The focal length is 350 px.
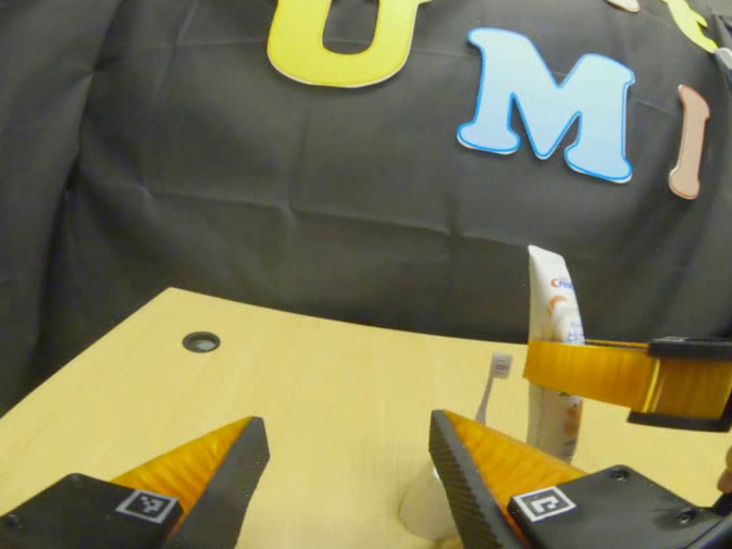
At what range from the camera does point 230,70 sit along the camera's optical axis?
1.909 ft

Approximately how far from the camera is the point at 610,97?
550 millimetres

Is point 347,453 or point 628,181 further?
point 628,181

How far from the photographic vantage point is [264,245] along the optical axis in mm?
709

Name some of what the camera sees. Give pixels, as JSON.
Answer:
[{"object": "toothbrush", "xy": [493, 385]}]

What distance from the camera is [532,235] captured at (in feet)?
2.203

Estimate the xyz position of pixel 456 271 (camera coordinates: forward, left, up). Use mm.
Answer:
(708, -189, 7)

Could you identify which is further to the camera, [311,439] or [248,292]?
[248,292]

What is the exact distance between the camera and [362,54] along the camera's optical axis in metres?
0.589

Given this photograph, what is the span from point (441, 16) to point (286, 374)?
0.841 meters

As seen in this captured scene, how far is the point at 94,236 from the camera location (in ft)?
2.365

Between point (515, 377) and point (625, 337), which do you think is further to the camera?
point (625, 337)

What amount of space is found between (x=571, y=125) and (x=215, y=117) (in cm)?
77.4

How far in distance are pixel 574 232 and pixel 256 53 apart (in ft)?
2.673

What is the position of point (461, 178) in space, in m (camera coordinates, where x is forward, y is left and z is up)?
(0.648, -0.193, 0.213)

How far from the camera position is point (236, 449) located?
0.106 meters

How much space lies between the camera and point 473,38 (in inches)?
21.92

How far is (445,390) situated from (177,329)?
1.414ft
